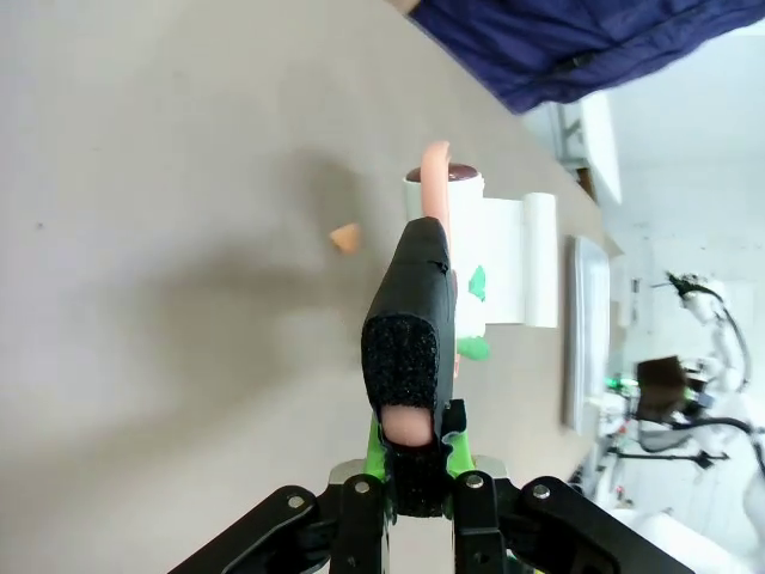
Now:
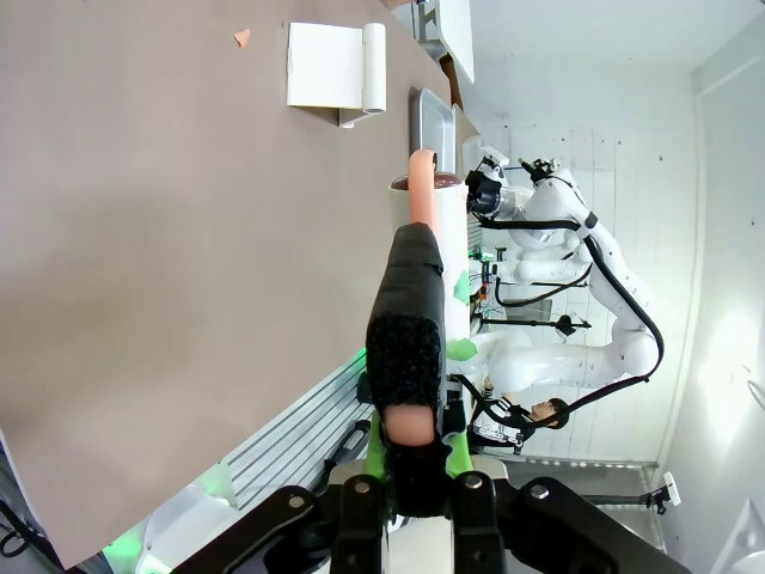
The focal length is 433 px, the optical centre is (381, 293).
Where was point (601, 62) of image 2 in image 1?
[736, 160]
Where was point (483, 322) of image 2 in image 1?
[619, 456]
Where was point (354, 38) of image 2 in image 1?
[510, 215]
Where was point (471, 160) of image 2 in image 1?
[615, 286]
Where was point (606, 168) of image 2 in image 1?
[748, 277]
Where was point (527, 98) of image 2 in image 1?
[667, 206]
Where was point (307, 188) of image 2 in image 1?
hidden
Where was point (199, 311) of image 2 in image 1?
out of view
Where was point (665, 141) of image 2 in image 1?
out of view
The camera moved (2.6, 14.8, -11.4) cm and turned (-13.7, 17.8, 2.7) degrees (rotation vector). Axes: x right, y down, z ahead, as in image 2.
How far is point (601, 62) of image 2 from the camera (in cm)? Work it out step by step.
In image 1: (736, 160)
Lens distortion: too large to triangulate
Depth: about 300.4 cm
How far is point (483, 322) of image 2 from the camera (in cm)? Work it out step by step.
In image 1: (619, 456)
Lens distortion: too large to triangulate
Depth: about 276.4 cm
